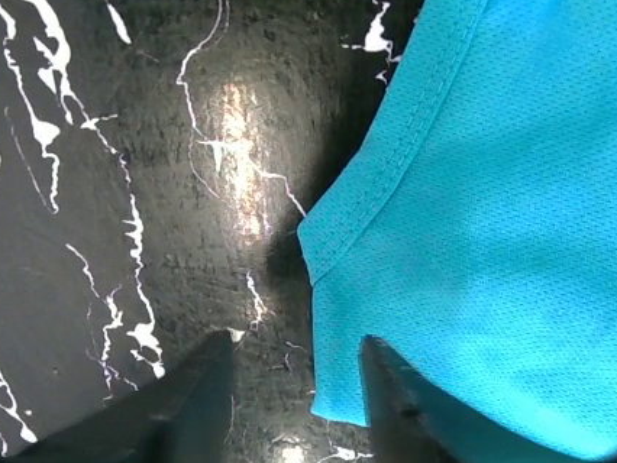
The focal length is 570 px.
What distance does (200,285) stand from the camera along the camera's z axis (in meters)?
0.175

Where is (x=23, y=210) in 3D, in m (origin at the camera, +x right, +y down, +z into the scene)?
(-0.088, -0.006, 0.175)

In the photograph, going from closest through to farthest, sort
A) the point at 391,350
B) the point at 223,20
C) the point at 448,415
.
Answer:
the point at 448,415
the point at 391,350
the point at 223,20

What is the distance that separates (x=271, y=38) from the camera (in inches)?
5.77

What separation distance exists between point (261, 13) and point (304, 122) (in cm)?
2.9

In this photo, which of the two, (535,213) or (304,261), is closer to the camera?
(535,213)

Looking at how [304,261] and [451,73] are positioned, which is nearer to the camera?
[451,73]

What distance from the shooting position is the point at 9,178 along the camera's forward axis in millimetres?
172

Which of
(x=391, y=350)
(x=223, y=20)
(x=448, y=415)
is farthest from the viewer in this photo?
(x=223, y=20)

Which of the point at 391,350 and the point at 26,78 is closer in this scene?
the point at 391,350

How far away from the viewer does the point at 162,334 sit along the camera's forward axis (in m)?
0.184

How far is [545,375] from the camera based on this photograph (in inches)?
5.95

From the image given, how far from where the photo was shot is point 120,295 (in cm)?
18.1

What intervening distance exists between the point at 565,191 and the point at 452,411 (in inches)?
2.88

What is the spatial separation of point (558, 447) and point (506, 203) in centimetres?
7.5

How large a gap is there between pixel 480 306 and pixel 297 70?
0.078 m

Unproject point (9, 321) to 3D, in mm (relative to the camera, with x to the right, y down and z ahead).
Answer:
(-103, 31, 191)

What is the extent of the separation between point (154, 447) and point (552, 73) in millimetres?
120

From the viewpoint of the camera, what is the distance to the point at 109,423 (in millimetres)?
82

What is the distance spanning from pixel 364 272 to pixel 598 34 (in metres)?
0.080

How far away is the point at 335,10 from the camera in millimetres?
142

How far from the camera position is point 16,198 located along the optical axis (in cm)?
17.4

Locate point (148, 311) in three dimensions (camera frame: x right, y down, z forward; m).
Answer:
(-0.052, 0.026, 0.181)
